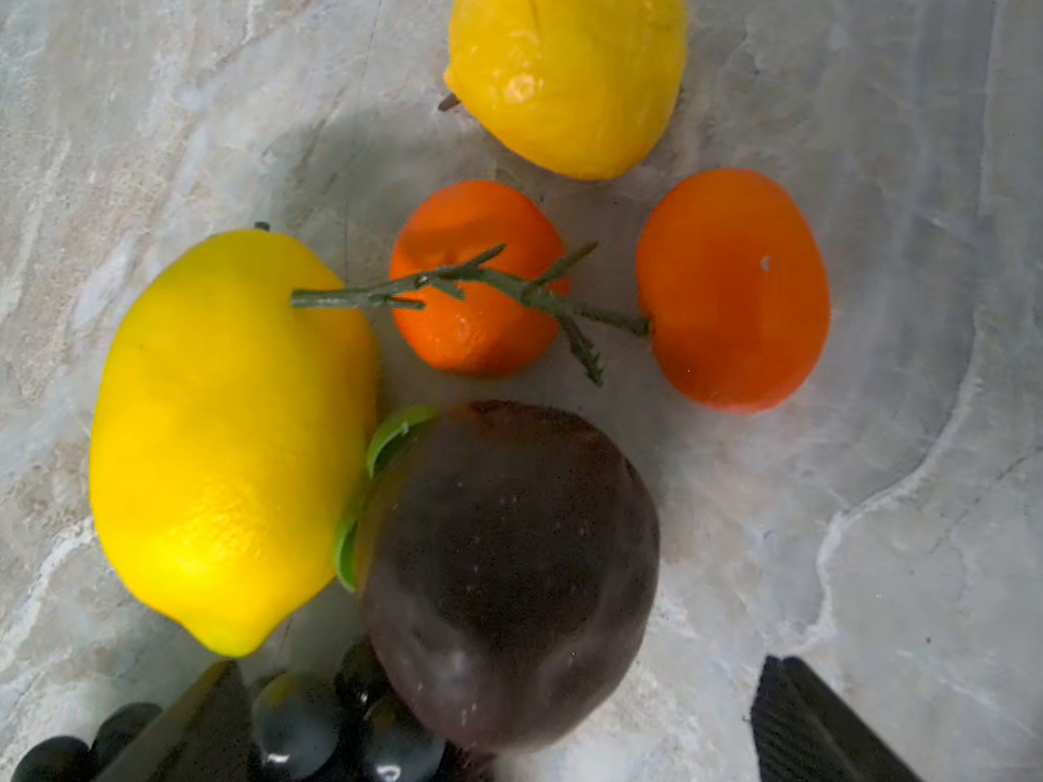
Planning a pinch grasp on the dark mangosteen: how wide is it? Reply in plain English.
Approximately 2.1 inches.
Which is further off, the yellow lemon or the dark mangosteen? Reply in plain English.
The yellow lemon sits farther back.
